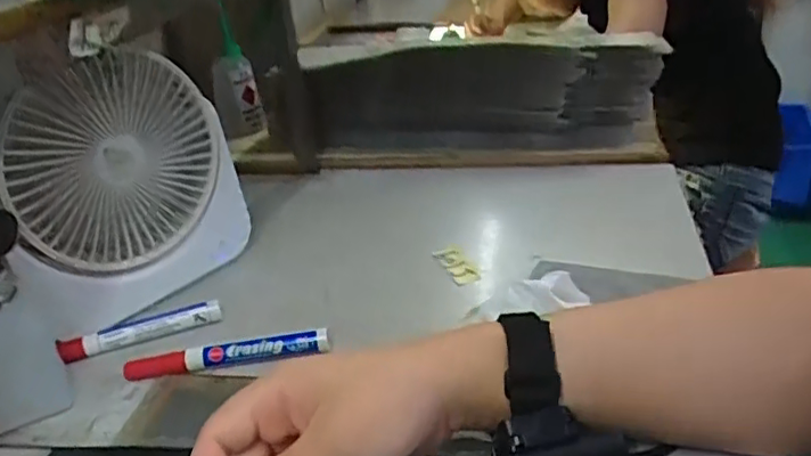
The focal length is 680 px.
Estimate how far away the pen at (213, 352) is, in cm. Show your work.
Edges: (122, 371), (328, 339)
True size across the view ≈ 14.6 cm
Size in pixels = √((328 − 122)² + (371 − 339)²) = 208 px
Distance = focal length × true size / size in pixels = 680 × 14.6 / 208 = 47.7 cm
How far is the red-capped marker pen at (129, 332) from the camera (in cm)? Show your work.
Edges: (58, 354), (220, 308)
True size across the view ≈ 12.7 cm
Size in pixels = √((220 − 58)² + (354 − 308)²) = 168 px
Distance = focal length × true size / size in pixels = 680 × 12.7 / 168 = 51.4 cm
